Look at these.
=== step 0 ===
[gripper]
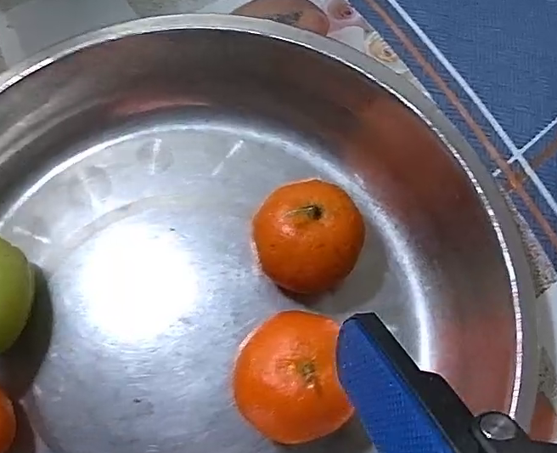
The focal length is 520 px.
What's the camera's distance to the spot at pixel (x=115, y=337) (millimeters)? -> Close to 177mm.
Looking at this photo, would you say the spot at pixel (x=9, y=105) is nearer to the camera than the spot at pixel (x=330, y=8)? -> yes
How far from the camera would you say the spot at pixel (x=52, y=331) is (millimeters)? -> 176mm.
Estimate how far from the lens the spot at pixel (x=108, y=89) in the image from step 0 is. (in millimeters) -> Roughly 189mm from the viewpoint.
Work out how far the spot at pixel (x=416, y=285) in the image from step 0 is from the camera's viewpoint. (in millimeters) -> It's about 182mm away.
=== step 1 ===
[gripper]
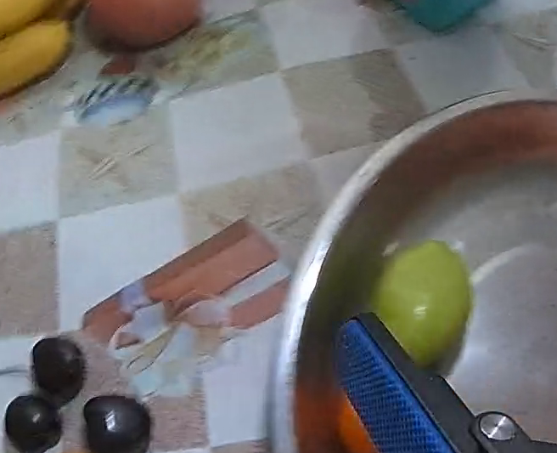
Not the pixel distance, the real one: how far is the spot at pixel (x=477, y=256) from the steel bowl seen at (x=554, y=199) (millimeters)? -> Just about 50mm.
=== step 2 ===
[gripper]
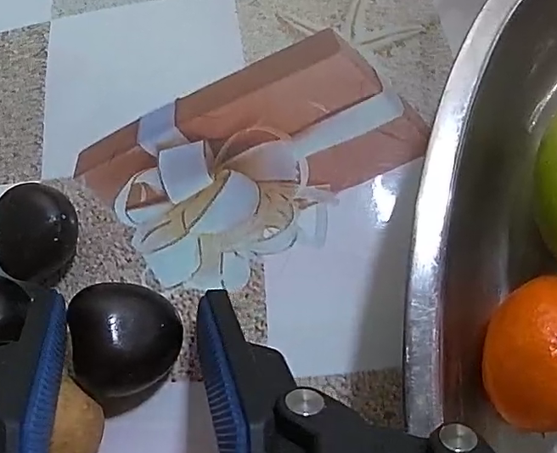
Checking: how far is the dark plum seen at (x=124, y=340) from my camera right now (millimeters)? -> Estimated at 116mm.
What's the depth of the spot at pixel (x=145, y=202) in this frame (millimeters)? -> Roughly 145mm.
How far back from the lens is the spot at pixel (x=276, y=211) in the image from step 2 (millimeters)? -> I'd say 142mm.
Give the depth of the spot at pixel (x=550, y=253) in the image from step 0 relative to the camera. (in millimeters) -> 190mm, roughly.
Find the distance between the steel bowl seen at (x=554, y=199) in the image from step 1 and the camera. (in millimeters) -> The depth is 227mm.
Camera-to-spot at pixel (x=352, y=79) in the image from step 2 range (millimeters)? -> Estimated at 152mm.
